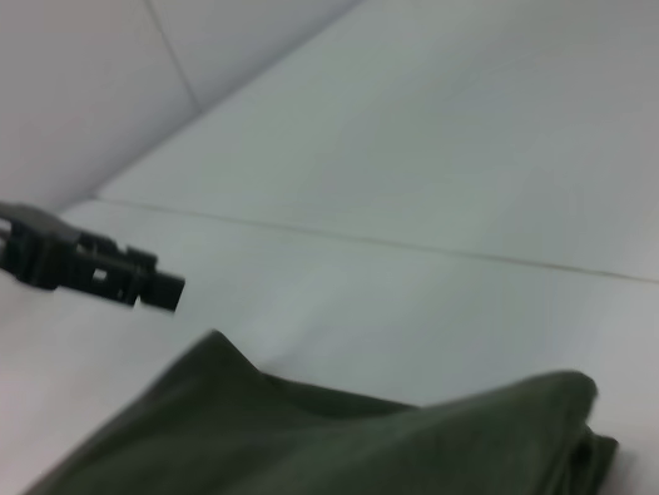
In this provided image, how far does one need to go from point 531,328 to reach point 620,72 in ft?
1.044

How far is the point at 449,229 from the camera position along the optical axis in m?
0.519

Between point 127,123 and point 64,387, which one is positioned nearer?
point 64,387

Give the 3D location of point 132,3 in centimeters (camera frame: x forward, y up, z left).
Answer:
(88.3, 28.1, 22.7)

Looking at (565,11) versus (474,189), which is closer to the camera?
(474,189)

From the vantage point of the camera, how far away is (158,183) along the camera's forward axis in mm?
797

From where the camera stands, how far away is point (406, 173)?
614mm

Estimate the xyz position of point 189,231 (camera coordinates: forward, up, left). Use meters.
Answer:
(0.671, 0.014, 0.123)

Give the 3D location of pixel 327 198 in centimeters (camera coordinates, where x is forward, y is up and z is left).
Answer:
(62.7, 4.0, 0.2)

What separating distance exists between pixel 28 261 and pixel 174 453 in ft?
0.393

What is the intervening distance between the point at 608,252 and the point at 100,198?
56.2cm

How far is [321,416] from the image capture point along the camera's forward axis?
397mm

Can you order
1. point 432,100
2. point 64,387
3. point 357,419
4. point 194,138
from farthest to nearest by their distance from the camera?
1. point 194,138
2. point 432,100
3. point 64,387
4. point 357,419

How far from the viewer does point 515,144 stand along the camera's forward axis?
0.588 metres

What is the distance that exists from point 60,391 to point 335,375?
0.692 feet

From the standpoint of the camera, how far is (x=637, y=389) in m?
0.348

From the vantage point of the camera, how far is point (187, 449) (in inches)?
15.21

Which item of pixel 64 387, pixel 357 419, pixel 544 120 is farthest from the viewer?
pixel 544 120

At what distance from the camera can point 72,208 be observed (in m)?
0.831

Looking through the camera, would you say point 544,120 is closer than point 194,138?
Yes

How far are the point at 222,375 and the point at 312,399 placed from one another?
59 mm

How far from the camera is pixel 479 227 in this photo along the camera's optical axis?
1.669ft

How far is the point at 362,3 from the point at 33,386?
2.549 feet
